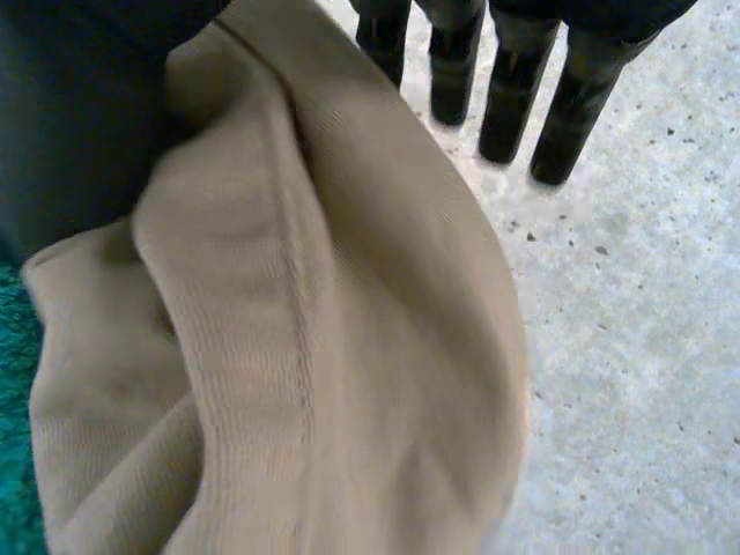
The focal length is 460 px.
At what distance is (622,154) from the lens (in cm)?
48.4

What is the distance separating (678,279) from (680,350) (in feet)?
0.241

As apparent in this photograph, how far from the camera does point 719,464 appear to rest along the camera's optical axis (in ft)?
1.478

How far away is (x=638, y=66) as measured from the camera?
19.09 inches

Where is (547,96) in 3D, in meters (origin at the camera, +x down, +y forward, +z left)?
(-0.196, 0.500, -0.200)

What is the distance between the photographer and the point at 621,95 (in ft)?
1.597

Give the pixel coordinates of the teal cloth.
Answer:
[13,487]

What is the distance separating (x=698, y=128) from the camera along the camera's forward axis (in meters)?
0.470

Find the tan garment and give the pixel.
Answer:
(325, 348)

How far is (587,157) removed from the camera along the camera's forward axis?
49.0cm

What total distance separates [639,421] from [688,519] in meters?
0.104

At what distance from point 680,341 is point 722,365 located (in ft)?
0.143

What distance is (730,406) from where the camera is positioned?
0.451 m

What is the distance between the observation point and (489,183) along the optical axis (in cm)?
51.0

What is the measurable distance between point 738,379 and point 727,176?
0.676 ft

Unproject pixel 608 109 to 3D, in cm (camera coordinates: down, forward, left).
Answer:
(-17.8, 48.9, -26.3)
